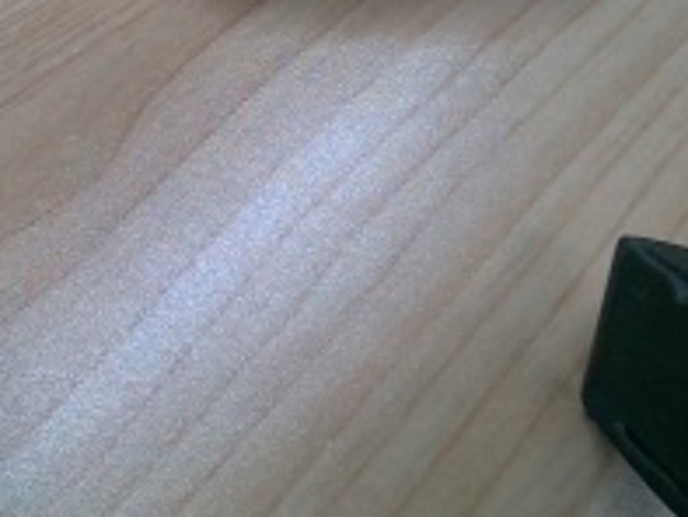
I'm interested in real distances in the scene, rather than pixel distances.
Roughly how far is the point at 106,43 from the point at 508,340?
75mm

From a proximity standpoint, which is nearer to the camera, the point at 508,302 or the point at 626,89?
the point at 508,302

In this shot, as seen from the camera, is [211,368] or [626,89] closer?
[211,368]

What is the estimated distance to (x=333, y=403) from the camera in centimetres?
9.9

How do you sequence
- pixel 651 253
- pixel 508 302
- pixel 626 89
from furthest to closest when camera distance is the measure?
pixel 626 89, pixel 508 302, pixel 651 253

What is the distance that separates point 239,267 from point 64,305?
2.4 centimetres

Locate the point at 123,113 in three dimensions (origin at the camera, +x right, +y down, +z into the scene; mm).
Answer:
(-33, -22, 111)

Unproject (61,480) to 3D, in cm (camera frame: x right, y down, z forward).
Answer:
(-3.5, 2.7, 8.8)

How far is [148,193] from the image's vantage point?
4.19 inches

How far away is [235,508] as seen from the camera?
91mm

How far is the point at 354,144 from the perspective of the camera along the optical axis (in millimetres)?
117

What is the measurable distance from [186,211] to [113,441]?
34 mm

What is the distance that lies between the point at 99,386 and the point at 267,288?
0.086ft

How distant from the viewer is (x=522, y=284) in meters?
0.112

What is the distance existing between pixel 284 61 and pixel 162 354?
5.2 cm

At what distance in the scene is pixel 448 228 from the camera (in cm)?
11.4

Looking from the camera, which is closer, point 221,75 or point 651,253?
point 651,253

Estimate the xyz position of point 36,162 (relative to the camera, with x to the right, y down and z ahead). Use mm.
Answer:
(-45, -14, 105)

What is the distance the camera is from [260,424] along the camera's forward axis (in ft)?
0.315

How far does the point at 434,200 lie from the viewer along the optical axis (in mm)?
115

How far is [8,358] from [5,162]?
0.099 ft

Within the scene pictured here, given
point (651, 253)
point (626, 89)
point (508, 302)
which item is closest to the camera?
point (651, 253)

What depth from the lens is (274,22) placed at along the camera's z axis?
0.124 meters
